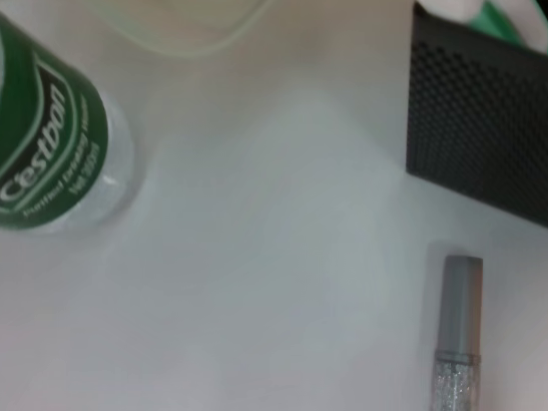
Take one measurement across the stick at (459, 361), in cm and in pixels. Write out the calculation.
True size ≈ 1.4 cm
Edges: (434, 360), (480, 363)
Size in pixels = √((480 − 434)² + (363 − 360)²) = 46 px
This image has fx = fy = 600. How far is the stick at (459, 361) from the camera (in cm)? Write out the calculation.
Depth = focal length × true size ÷ size in pixels = 600 × 1.4 ÷ 46 = 18.3 cm
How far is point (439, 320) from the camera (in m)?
0.197
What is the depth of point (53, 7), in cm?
24.0
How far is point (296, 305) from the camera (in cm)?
20.6
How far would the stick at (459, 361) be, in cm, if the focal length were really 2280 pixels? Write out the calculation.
Depth = focal length × true size ÷ size in pixels = 2280 × 1.4 ÷ 46 = 69.4 cm
